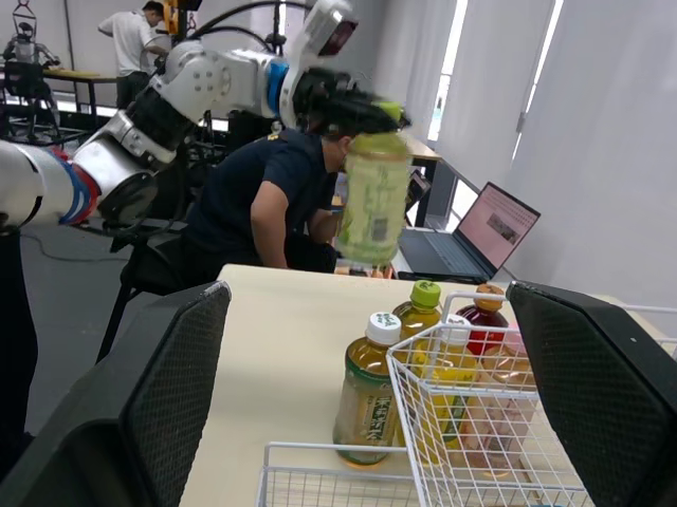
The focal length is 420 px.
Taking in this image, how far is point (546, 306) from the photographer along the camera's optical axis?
0.09 m

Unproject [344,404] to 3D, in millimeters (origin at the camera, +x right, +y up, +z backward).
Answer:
(5, -138, -385)

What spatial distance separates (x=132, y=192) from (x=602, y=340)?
39.3cm

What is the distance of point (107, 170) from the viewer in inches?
14.30

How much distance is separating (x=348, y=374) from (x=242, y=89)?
28.0 cm

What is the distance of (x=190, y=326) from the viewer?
0.248 ft

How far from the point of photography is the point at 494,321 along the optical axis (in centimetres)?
41.0

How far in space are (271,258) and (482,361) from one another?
0.77m

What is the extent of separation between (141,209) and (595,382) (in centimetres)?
40.7

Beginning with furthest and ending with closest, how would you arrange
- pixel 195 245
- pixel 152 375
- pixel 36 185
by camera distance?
pixel 195 245 > pixel 36 185 > pixel 152 375

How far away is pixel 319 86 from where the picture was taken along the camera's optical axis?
0.37 metres

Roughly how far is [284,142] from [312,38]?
75.6 cm

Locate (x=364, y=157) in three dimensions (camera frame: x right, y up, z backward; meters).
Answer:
(0.022, 0.085, -0.361)

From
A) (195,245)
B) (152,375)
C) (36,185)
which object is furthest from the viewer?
(195,245)

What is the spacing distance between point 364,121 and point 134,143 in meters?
0.21

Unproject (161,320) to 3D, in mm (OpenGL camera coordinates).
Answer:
(-30, -11, -71)

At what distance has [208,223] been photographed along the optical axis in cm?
110.1

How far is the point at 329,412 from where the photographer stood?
0.46m

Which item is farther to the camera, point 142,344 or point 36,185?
point 36,185

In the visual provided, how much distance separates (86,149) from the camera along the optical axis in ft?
1.21

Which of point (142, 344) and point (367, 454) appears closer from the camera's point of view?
point (142, 344)

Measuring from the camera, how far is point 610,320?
7.3 cm

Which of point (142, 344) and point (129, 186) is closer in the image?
point (142, 344)
